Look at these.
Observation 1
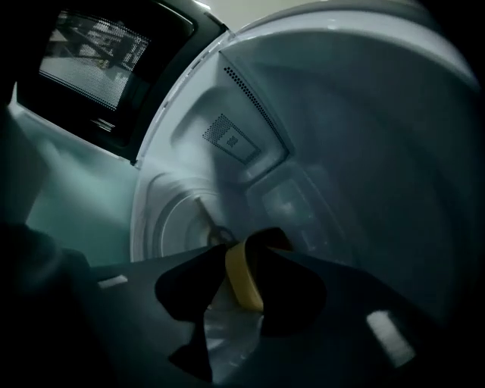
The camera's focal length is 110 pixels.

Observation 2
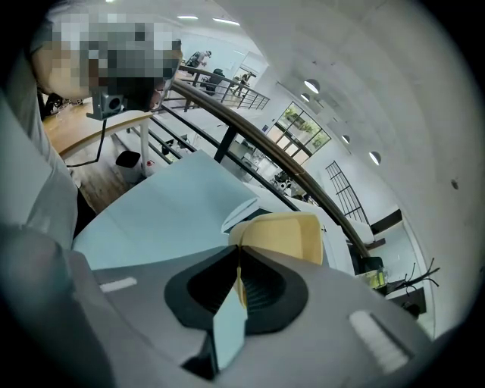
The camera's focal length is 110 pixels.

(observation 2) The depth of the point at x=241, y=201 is sixty-one centimetres.
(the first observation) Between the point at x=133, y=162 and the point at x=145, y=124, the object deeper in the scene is the point at x=133, y=162.
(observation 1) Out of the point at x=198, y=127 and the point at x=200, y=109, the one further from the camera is the point at x=198, y=127.
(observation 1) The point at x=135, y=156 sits sixteen centimetres from the camera.
